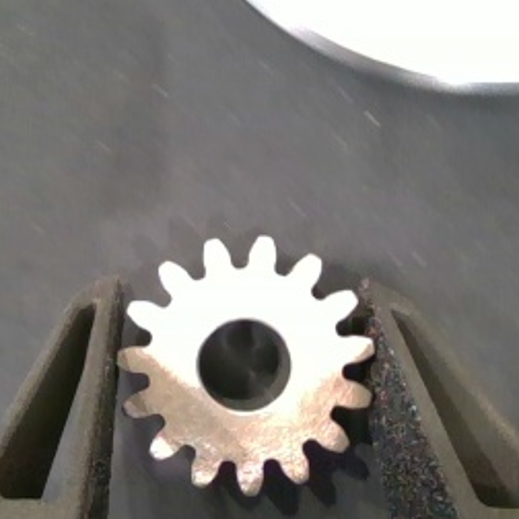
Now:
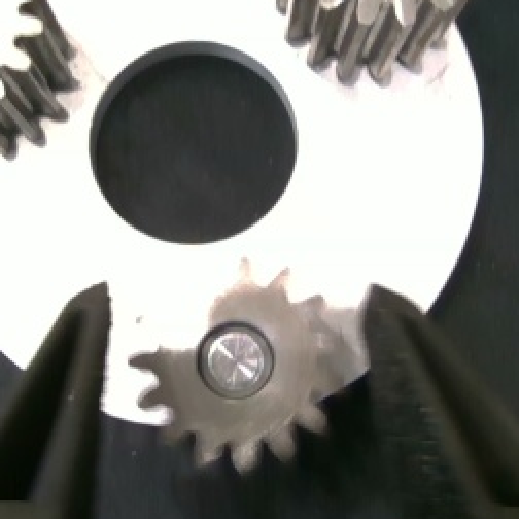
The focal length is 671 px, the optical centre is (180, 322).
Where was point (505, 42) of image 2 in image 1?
out of view
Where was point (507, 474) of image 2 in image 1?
on the gripper
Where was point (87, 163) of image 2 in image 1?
out of view
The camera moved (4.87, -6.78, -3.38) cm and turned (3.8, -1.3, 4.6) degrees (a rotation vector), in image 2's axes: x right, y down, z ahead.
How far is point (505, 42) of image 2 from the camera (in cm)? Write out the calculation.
In image 1: out of view, so can't triangulate
Estimated depth ≈ 17.2 cm
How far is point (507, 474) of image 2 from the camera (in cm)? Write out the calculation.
In image 1: it moves with the camera, so can't triangulate
Estimated depth ≈ 8.4 cm
